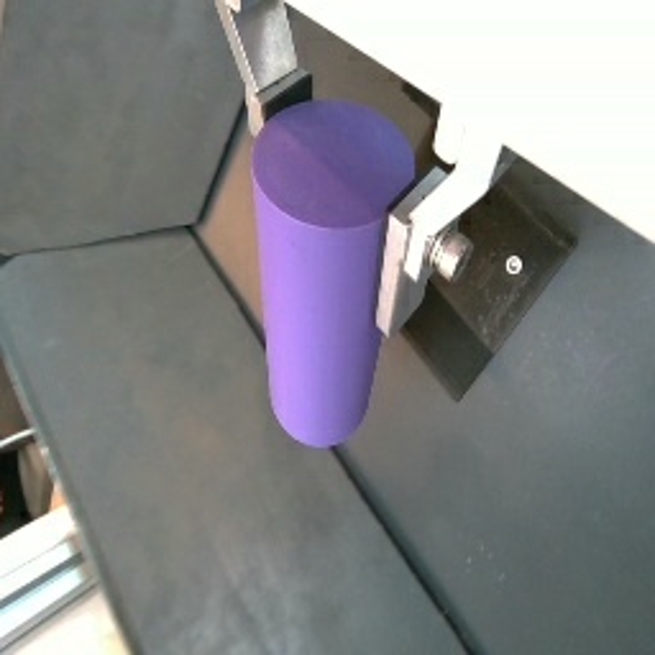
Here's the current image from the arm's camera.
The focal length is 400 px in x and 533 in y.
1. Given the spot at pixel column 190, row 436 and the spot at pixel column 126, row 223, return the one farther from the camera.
The spot at pixel column 126, row 223
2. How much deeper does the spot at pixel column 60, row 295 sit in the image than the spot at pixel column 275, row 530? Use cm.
Around 7.7 centimeters
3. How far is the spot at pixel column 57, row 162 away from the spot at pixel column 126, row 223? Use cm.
Around 7.6 centimeters
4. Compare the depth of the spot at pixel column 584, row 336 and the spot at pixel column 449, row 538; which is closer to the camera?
The spot at pixel column 584, row 336
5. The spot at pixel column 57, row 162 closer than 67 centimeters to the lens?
Yes
